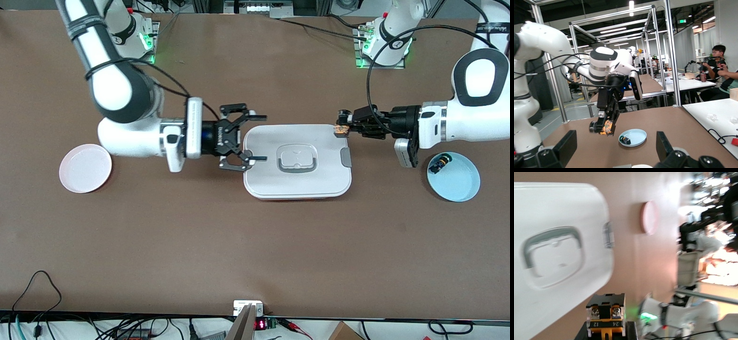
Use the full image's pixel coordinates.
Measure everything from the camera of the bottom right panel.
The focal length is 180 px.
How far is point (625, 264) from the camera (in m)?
0.83
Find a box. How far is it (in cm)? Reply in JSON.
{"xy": [527, 303], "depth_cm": 27.7}
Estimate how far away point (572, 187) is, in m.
0.33
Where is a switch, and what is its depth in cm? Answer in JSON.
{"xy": [605, 319], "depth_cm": 13.6}
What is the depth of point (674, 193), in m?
1.34
